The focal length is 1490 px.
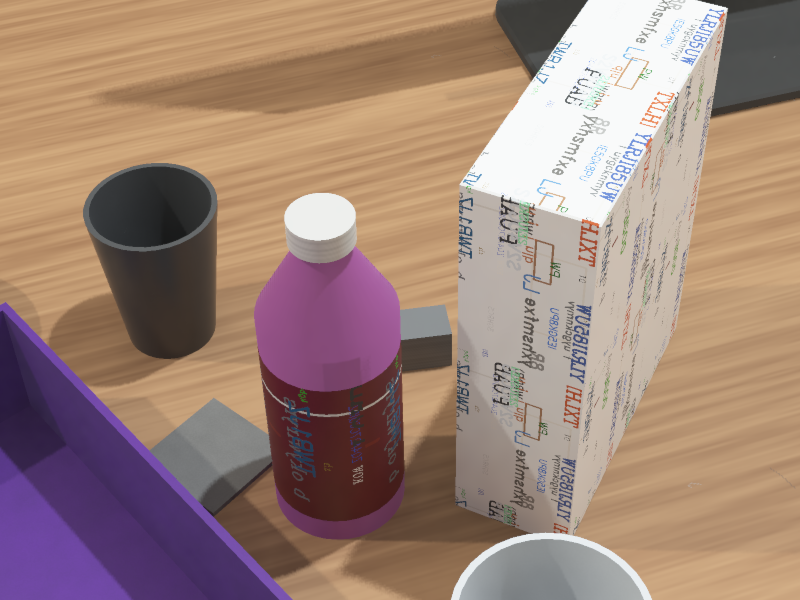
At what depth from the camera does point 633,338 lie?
714 mm

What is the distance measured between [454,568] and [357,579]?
4.7cm

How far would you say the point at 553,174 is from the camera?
59.7 cm

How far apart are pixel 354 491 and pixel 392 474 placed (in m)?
0.023

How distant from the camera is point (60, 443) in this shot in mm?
773

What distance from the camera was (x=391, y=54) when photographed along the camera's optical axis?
3.333 ft

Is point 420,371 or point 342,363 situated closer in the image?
point 342,363

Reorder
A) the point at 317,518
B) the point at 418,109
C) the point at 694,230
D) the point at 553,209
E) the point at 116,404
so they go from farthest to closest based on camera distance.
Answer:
the point at 418,109 > the point at 694,230 > the point at 116,404 > the point at 317,518 > the point at 553,209

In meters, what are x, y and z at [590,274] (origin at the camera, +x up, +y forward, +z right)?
(0.010, 0.595, 0.076)

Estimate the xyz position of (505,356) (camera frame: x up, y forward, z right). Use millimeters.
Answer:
(-25, 651, 46)

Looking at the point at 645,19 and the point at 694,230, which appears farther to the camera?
the point at 694,230

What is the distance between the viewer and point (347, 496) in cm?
70.7

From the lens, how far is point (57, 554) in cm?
72.4

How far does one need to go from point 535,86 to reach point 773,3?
45.7cm

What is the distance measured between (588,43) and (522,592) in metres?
0.241

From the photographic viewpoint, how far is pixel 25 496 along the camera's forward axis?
74.9 cm

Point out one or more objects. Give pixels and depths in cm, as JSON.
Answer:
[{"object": "tile", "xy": [215, 455], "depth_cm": 76.5}, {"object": "bottle", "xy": [331, 376], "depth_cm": 64.6}]

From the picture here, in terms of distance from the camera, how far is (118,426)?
686mm
